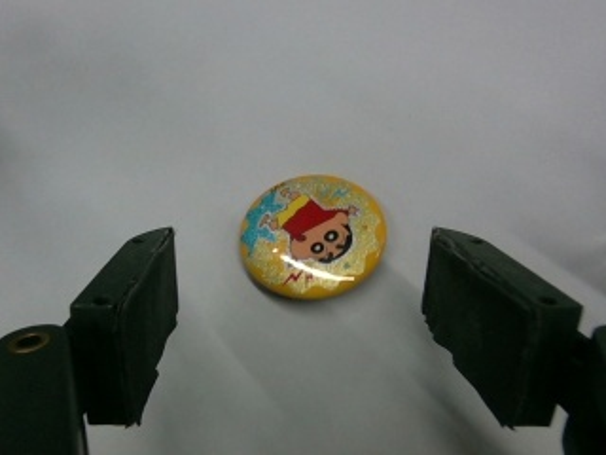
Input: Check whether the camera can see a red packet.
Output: No.
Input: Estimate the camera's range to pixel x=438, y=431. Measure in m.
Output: 0.103
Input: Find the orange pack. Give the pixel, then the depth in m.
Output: Can't see any orange pack.
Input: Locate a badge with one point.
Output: x=313, y=236
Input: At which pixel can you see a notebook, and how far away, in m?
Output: Notebook not found.
